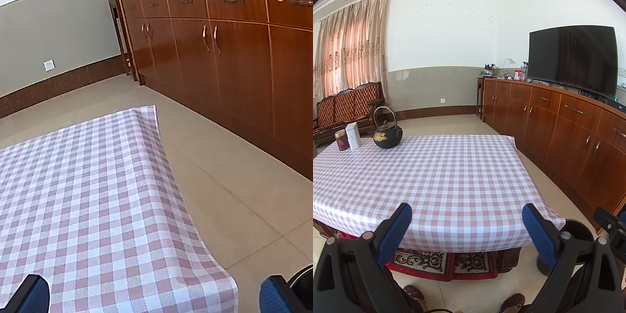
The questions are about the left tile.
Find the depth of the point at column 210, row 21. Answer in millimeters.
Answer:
From the lens, the point at column 210, row 21 is about 1294 millimeters away.
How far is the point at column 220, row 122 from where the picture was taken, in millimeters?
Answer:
From the viewpoint of this photo, the point at column 220, row 122 is 1588 millimeters away.
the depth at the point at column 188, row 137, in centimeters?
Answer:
The z-distance from the camera to the point at column 188, row 137 is 156.0 centimeters.
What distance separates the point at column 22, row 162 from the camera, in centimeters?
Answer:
The point at column 22, row 162 lies at roughly 62.5 centimeters from the camera.
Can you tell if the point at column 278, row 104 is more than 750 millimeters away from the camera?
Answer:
Yes
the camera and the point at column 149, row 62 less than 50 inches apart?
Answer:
No
